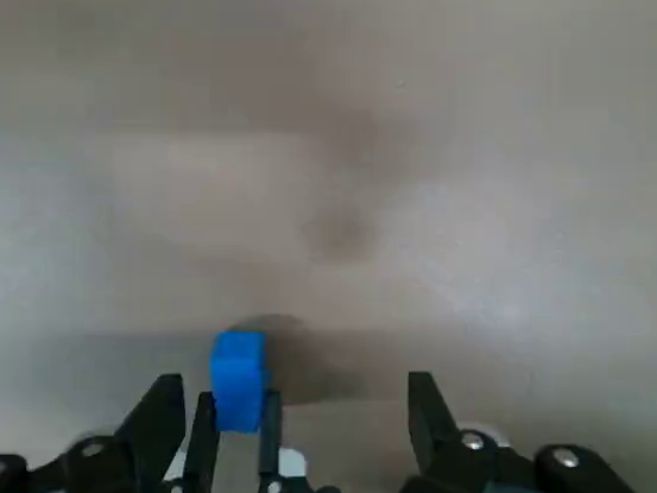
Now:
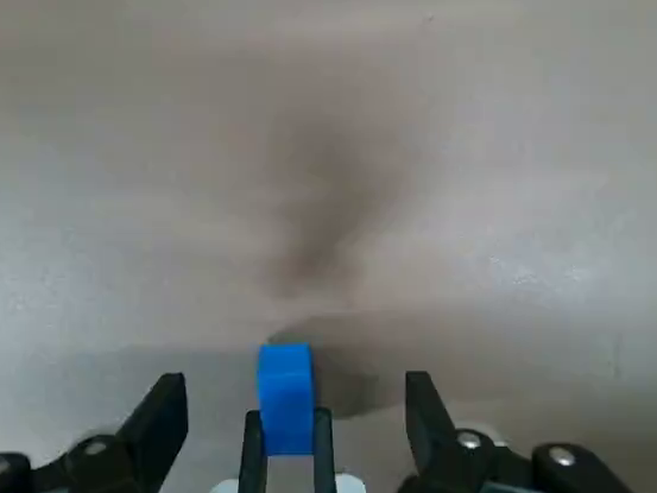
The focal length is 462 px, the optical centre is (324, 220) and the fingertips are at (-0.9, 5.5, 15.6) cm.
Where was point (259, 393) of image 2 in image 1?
[213, 376]
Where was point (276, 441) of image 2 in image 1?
[226, 419]
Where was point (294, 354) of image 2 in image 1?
[247, 342]
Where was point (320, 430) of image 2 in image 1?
[270, 411]
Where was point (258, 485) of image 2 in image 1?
[208, 460]
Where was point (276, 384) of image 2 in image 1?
[231, 369]
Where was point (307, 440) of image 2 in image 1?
[255, 418]
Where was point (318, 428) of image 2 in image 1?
[269, 409]
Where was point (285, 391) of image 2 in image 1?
[239, 375]
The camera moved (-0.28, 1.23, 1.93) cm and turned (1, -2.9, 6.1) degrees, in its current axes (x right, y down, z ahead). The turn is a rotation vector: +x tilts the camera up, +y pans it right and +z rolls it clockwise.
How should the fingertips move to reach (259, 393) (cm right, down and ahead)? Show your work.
Same point in image 1: (213, 376)
Lens distortion: small
Corrected for the turn = (213, 376) rotated by (-1, 2.9, -6.1) degrees = (254, 393)
Parallax in x = 254 - 259 = -5 px, too small to triangulate
Depth ≈ 15.1 cm
Right of the camera = (x - centre x) * depth / focal length = (259 - 324) * 15.1 / 462 = -2.1 cm
Down from the camera = (y - centre y) * depth / focal length = (393 - 220) * 15.1 / 462 = 5.7 cm
Offset = (right, down, depth) - fingertips = (-2.1, 5.7, 15.1) - (-0.9, 5.5, 15.6) = (-1.2, 0.2, -0.5) cm
Between the fingers? yes
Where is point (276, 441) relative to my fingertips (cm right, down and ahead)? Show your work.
Same point in image 1: (226, 419)
Lens distortion: small
Corrected for the turn = (226, 419) rotated by (-1, 2.9, -6.1) degrees = (272, 435)
Parallax in y = 435 - 441 = -6 px, too small to triangulate
Depth ≈ 15.5 cm
Right of the camera = (x - centre x) * depth / focal length = (276 - 324) * 15.5 / 462 = -1.6 cm
Down from the camera = (y - centre y) * depth / focal length = (441 - 220) * 15.5 / 462 = 7.4 cm
Offset = (right, down, depth) - fingertips = (-1.6, 7.4, 15.5) - (-0.9, 5.5, 15.6) = (-0.7, 1.9, -0.1) cm
Between the fingers? no
